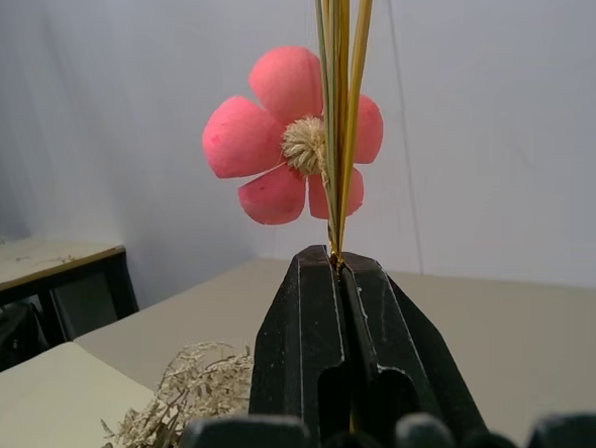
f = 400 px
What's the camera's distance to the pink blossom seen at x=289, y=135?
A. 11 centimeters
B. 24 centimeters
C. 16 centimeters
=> A.
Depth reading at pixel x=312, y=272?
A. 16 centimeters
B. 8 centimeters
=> B.
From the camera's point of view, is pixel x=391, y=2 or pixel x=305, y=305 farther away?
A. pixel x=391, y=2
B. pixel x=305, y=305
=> A.
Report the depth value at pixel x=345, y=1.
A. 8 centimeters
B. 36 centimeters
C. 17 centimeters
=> A.
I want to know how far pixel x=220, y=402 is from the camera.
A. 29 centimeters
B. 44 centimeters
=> A.
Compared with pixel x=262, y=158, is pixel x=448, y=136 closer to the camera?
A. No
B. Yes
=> A.
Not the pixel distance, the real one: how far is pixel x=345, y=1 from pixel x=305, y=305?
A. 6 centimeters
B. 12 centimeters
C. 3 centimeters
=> A.
